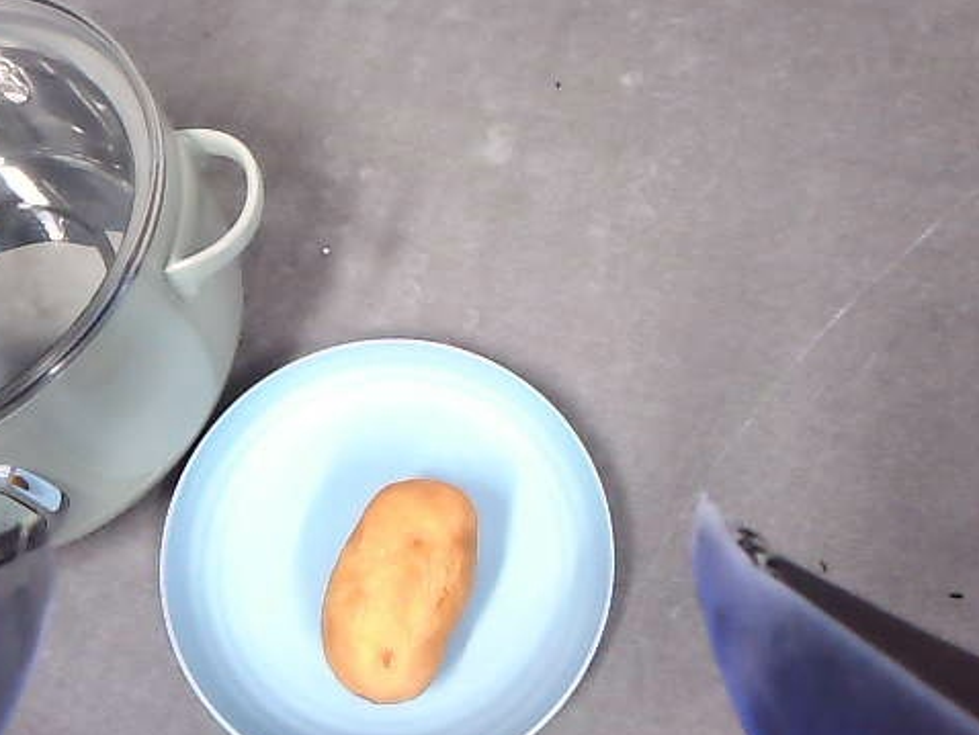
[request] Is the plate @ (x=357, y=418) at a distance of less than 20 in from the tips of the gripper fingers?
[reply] yes
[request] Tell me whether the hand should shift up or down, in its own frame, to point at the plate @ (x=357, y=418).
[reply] down
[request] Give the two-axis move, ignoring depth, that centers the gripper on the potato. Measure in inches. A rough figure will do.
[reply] 0 in right, then 5 in down
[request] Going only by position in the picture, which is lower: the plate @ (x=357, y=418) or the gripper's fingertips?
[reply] the gripper's fingertips
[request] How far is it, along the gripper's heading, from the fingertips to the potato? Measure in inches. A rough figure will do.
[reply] around 8 in
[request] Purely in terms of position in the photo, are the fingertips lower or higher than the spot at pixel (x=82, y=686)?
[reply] higher
